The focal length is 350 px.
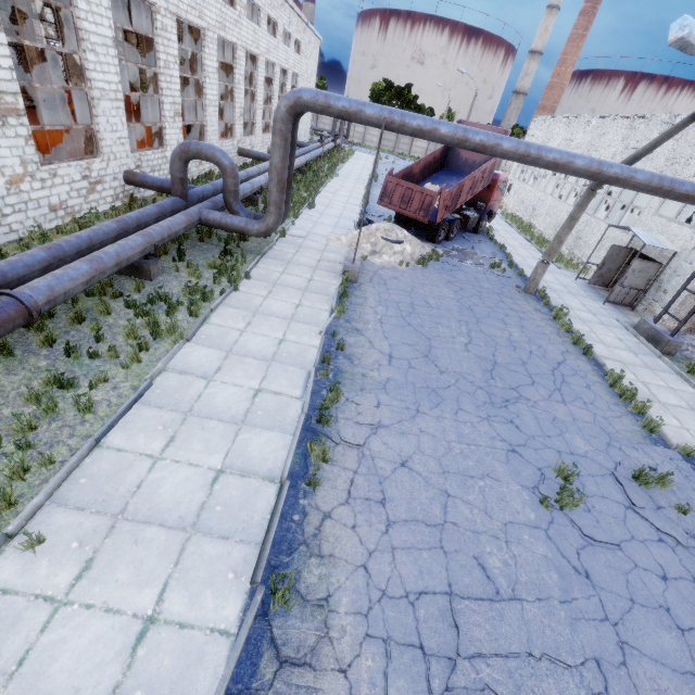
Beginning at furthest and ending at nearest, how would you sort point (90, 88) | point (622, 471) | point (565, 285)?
point (565, 285)
point (90, 88)
point (622, 471)

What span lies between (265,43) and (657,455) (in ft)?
110

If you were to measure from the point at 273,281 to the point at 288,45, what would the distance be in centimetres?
3241

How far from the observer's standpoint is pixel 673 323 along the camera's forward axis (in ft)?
48.6

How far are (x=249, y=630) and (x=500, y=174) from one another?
941 inches

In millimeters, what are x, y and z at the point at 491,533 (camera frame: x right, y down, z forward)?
(2350, 3042, 5676)

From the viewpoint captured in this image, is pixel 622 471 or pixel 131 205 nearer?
pixel 622 471

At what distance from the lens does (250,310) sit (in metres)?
9.79

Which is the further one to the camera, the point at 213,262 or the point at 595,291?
the point at 595,291

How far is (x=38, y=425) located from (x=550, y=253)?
16.8 metres

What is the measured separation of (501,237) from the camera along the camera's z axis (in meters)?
24.0

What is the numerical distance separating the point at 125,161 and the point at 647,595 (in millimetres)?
19873

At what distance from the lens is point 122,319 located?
829cm

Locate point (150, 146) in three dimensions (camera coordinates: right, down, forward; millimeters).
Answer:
(-11299, -11548, 19922)

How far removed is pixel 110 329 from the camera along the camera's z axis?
7914 millimetres

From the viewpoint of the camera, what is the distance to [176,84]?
16359mm

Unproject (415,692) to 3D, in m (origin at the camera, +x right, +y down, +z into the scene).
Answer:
(0.76, 3.85, 3.88)

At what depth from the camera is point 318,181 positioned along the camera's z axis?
2528cm

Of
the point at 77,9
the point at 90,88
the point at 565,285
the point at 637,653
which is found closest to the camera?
the point at 637,653

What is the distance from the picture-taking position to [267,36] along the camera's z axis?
26.0 meters

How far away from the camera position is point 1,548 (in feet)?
13.8

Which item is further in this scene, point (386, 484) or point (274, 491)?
point (386, 484)

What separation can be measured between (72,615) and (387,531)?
3.96m
